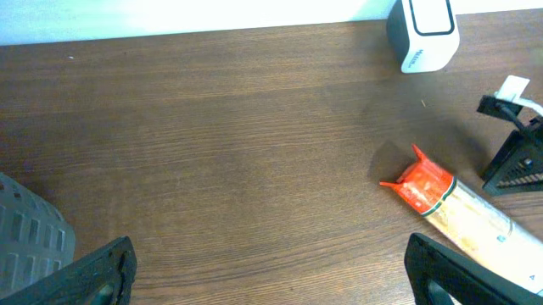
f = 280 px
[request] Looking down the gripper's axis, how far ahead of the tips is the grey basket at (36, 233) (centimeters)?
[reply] 12.7
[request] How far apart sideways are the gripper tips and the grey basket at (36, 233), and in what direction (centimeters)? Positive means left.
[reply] 22.3
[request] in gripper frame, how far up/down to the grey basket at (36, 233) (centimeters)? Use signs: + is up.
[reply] -11.0
